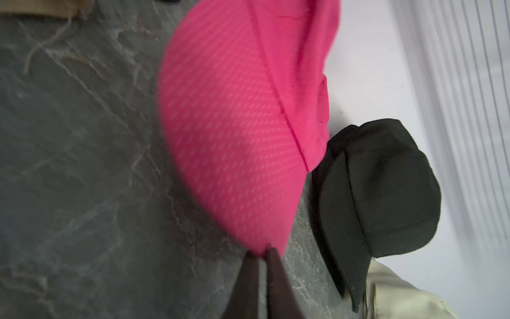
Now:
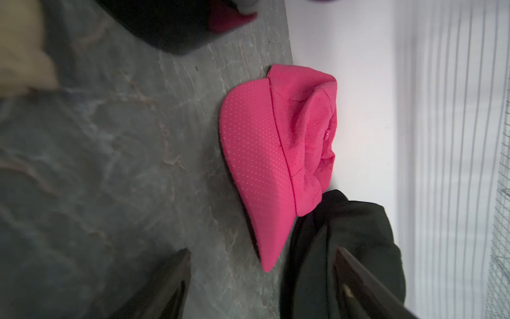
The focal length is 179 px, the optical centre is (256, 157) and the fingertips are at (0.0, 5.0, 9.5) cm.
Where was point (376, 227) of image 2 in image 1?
[393, 137]
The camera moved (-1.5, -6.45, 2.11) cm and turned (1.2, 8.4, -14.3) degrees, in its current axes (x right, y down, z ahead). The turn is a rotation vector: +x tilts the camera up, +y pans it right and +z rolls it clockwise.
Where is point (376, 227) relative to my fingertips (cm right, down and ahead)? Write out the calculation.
Same point in image 1: (393, 137)
Lens distortion: small, but non-square pixels can throw off triangulation
Depth: about 23.3 cm
Right of the camera: about 15.5 cm
Down from the camera: about 8.6 cm
Offset = (right, down, depth) - fingertips = (15.5, 8.6, 23.3) - (0.0, 5.0, 9.5) = (15.5, 3.6, 13.8) cm
If I closed now, would that point be between the fingertips? no
